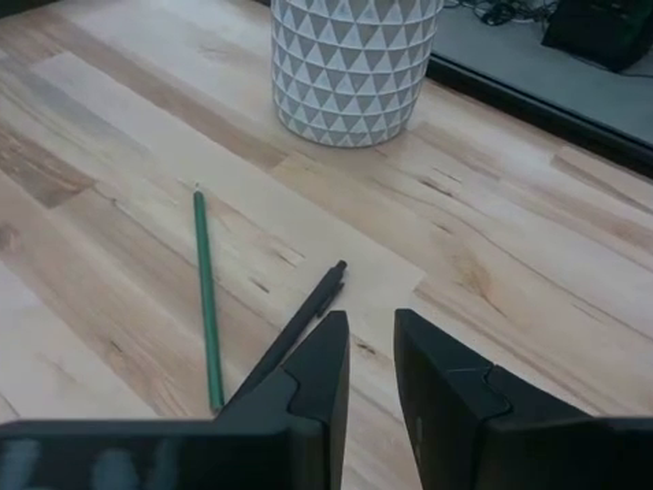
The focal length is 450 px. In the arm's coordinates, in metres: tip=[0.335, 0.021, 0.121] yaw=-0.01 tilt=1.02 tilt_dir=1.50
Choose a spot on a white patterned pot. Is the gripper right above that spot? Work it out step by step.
White patterned pot: at (349, 43)
Spot straight below the gripper: (320, 458)
Offset right in the image ≈ 0.009 m
Offset up in the image ≈ 0.250 m
Image right, in the arm's axes = (cos(yaw), sin(yaw)) = (cos(-0.01), sin(-0.01)) = (1.000, -0.010)
Image up, in the arm's axes = (-sin(yaw), cos(yaw)) = (0.010, 1.000)
Move = offset right × image right + offset up × image up = 0.009 × (1.000, -0.010) + 0.250 × (0.010, 1.000) = (0.011, 0.250) m
New position = tip + move = (0.335, 0.021) + (0.011, 0.250) = (0.346, 0.271) m
Length of the move = √(0.011² + 0.250²) = 0.250 m
Lined up (within 0.02 m)? 0.250 ≥ 0.02, so no
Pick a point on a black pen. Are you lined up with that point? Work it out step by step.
Black pen: at (329, 288)
Spot straight below the gripper: (320, 458)
Offset right in the image ≈ 0.004 m
Offset up in the image ≈ 0.100 m
Image right, in the arm's axes = (cos(yaw), sin(yaw)) = (cos(-0.01), sin(-0.01)) = (1.000, -0.010)
Image up, in the arm's axes = (-sin(yaw), cos(yaw)) = (0.010, 1.000)
Move = offset right × image right + offset up × image up = 0.004 × (1.000, -0.010) + 0.100 × (0.010, 1.000) = (0.005, 0.100) m
New position = tip + move = (0.335, 0.021) + (0.005, 0.100) = (0.340, 0.121) m
Length of the move = √(0.005² + 0.100²) = 0.100 m
Lined up (within 0.02 m)? 0.100 ≥ 0.02, so no
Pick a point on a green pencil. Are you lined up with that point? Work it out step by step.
Green pencil: at (207, 286)
Spot straight below the gripper: (320, 458)
Offset right in the image ≈ -0.073 m
Offset up in the image ≈ 0.099 m
Image right, in the arm's axes = (cos(yaw), sin(yaw)) = (cos(-0.01), sin(-0.01)) = (1.000, -0.010)
Image up, in the arm's axes = (-sin(yaw), cos(yaw)) = (0.010, 1.000)
Move = offset right × image right + offset up × image up = -0.073 × (1.000, -0.010) + 0.099 × (0.010, 1.000) = (-0.072, 0.100) m
New position = tip + move = (0.335, 0.021) + (-0.072, 0.100) = (0.263, 0.121) m
Length of the move = √((-0.072)² + 0.100²) = 0.123 m
Lined up (within 0.02 m)? 0.123 ≥ 0.02, so no
